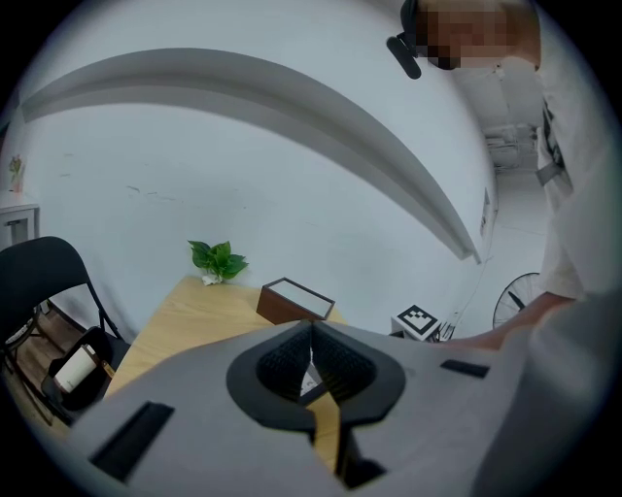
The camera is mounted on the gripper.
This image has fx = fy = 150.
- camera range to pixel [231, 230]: 19.9 inches
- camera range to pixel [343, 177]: 23.6 inches
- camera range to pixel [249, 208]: 20.0 inches
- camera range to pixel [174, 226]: 16.8 inches
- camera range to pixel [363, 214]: 26.6 inches
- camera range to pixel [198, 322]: 11.8 inches
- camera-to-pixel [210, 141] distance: 15.8 inches
